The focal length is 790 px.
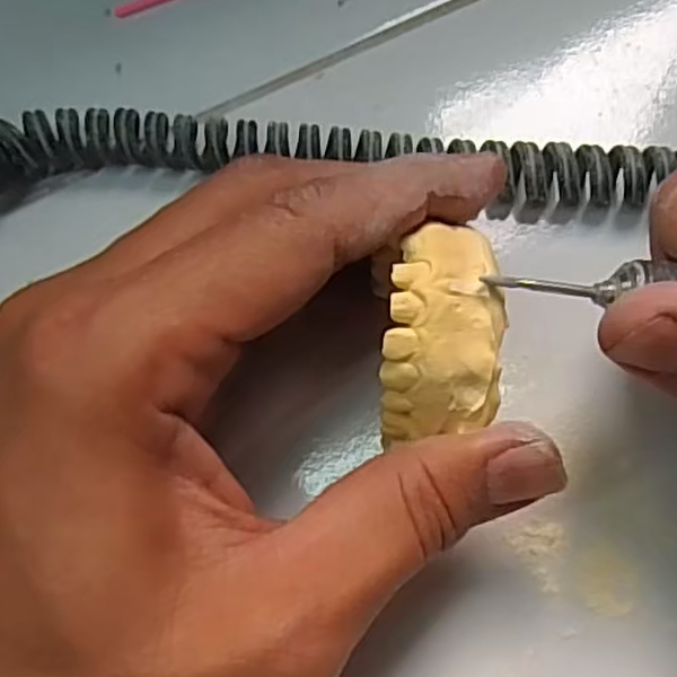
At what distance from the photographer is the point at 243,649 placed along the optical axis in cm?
13.6

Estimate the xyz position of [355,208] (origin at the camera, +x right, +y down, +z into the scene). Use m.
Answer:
(0.004, -0.026, 0.154)

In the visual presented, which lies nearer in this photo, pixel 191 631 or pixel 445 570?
pixel 191 631

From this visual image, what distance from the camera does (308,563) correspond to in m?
0.147

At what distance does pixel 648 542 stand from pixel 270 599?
0.097 meters

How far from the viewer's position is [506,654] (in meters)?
0.189

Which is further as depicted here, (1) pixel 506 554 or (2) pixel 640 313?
(1) pixel 506 554

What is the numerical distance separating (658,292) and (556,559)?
0.080 meters

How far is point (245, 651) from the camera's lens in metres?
0.136

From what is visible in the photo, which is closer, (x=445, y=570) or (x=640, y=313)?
(x=640, y=313)

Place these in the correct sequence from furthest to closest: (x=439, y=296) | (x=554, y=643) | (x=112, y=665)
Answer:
(x=554, y=643), (x=439, y=296), (x=112, y=665)

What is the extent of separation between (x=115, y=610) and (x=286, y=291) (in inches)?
2.38

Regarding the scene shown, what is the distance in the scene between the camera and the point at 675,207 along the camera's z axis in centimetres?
15.9

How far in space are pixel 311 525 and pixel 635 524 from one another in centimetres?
8.6

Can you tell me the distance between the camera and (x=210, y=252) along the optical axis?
0.478ft

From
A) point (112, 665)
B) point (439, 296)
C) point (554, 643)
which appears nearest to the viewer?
point (112, 665)

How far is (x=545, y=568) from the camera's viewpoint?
19.1 centimetres

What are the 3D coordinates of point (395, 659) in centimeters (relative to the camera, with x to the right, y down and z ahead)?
(1.4, 7.5, 19.1)

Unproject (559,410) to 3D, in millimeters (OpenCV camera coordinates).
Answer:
(57, 18, 201)

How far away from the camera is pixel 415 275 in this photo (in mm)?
158

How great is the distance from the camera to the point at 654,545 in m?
0.187

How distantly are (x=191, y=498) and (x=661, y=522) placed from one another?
0.112 m
